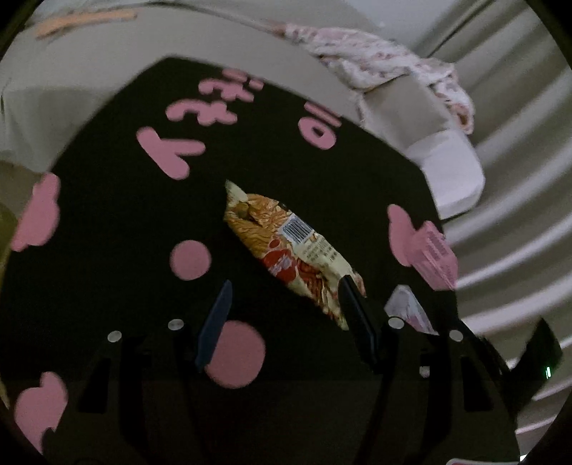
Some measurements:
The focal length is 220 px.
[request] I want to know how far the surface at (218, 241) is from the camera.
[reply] 152 mm
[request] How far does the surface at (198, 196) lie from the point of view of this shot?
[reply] 160 mm
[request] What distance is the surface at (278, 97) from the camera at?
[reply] 275 mm
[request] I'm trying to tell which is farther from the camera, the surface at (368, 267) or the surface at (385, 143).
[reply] the surface at (385, 143)
